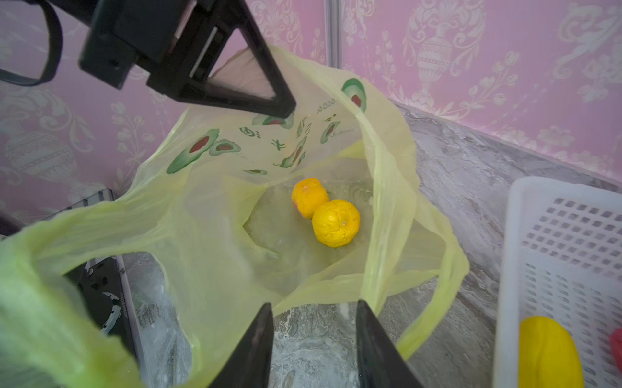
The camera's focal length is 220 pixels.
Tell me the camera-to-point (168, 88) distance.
119 millimetres.
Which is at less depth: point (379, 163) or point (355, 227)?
Point (379, 163).
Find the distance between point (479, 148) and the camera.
468 millimetres.
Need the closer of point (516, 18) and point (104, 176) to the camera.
Point (516, 18).
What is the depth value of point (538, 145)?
459 millimetres.
